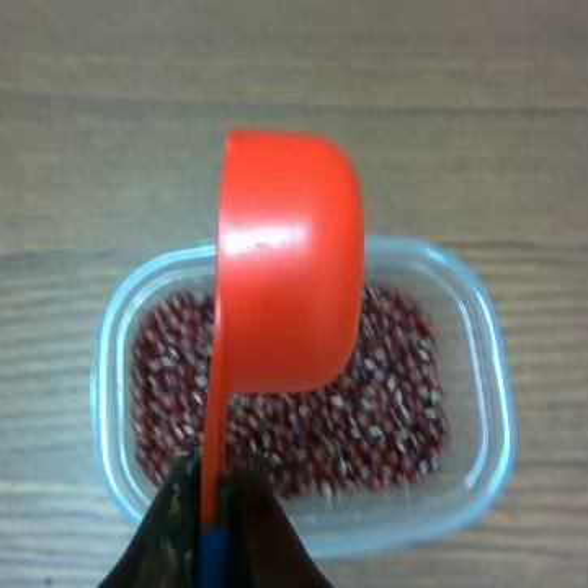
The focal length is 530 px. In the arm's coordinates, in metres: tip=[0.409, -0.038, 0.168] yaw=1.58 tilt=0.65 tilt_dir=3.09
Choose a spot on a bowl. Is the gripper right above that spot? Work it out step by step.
Bowl: at (355, 523)
Spot straight below the gripper: (213, 439)
Error right in the image ≈ 0.053 m
Error up in the image ≈ -0.027 m
Image right, in the arm's axes = (cos(yaw), sin(yaw)) = (cos(1.58), sin(1.58)) = (-0.009, 1.000)
Image up, in the arm's axes = (-sin(yaw), cos(yaw)) = (-1.000, -0.009)
Move = error right × image right + error up × image up = 0.053 × (-0.009, 1.000) + (-0.027) × (-1.000, -0.009) = (0.027, 0.053) m
New position = tip + move = (0.409, -0.038) + (0.027, 0.053) = (0.436, 0.015) m
Length of the move = √(0.027² + 0.053²) = 0.059 m
Lined up (within 0.02 m)? 0.059 ≥ 0.02, so no
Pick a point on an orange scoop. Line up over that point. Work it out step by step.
Orange scoop: at (301, 244)
Spot straight below the gripper: (213, 439)
Error right in the image ≈ 0.012 m
Error up in the image ≈ 0.042 m
Image right, in the arm's axes = (cos(yaw), sin(yaw)) = (cos(1.58), sin(1.58)) = (-0.009, 1.000)
Image up, in the arm's axes = (-sin(yaw), cos(yaw)) = (-1.000, -0.009)
Move = error right × image right + error up × image up = 0.012 × (-0.009, 1.000) + 0.042 × (-1.000, -0.009) = (-0.042, 0.012) m
New position = tip + move = (0.409, -0.038) + (-0.042, 0.012) = (0.367, -0.026) m
Length of the move = √((-0.042)² + 0.012²) = 0.044 m
Lined up before moving (within 0.02 m)? 0.044 ≥ 0.02, so no
